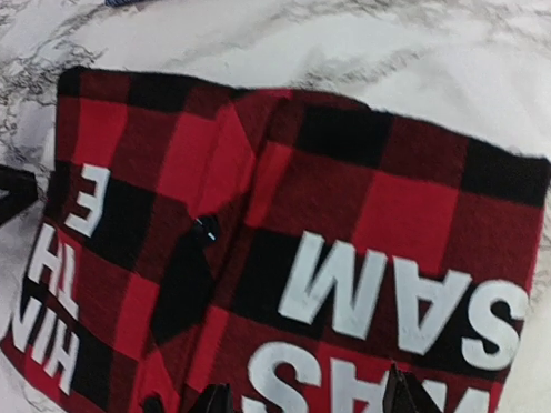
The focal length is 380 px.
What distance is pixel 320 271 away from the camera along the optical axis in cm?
15.1

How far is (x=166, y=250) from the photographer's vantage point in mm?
163

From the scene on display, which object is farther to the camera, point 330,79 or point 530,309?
point 330,79

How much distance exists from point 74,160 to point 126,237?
0.067 meters

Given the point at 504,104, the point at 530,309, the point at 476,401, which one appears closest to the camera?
the point at 476,401

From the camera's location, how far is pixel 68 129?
20.2 centimetres

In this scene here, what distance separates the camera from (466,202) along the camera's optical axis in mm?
148

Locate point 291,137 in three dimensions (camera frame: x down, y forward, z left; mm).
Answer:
(-30, 162, -7)

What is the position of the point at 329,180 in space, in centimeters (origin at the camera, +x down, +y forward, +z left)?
(-1.1, 16.2, -2.3)

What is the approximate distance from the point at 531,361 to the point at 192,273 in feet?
0.554

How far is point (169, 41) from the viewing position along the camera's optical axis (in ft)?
0.796

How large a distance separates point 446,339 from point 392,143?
3.41 inches

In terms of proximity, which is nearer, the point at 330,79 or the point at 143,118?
the point at 143,118

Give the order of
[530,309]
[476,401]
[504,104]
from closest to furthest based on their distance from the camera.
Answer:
[476,401], [530,309], [504,104]

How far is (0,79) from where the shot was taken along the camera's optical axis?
300 mm

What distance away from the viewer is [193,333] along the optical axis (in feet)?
0.498

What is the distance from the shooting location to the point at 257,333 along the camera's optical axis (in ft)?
0.483

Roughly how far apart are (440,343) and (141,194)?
14.5cm

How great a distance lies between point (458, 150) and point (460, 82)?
57 mm

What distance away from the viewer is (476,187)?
0.148m

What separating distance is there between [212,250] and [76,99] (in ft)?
0.410

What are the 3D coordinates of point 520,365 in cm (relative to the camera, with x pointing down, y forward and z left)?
(7.9, 15.1, -12.0)

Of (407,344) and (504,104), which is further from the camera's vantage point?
(504,104)
